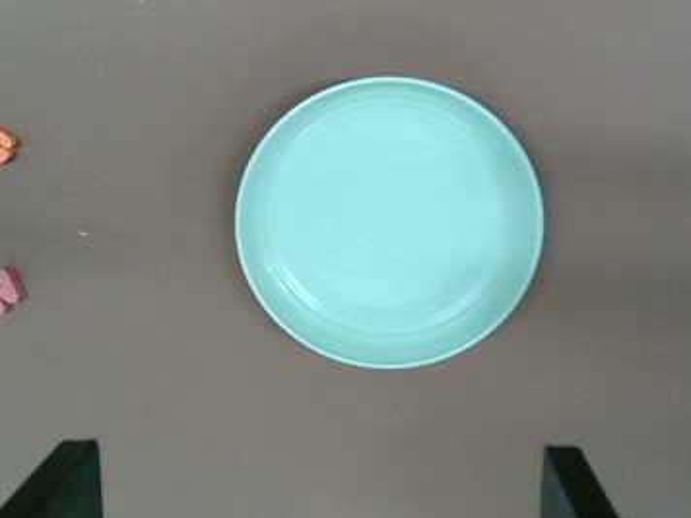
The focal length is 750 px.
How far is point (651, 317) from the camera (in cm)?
52.3
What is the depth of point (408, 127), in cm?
48.4
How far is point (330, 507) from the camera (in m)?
0.569
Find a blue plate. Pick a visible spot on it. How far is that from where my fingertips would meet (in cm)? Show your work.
Where the fingertips would meet: at (328, 462), depth ≈ 16.4 cm
Blue plate: at (393, 216), depth ≈ 50.2 cm
Forward = object depth - fingertip depth = 50.2 - 16.4 = 33.8 cm
Right of the fingertips ≈ 2.1 cm
Down from the fingertips ≈ -4.2 cm
Straight-line distance = √(forward² + right² + down²) = √(33.8² + 2.1² + (-4.2)²) = 34.1 cm
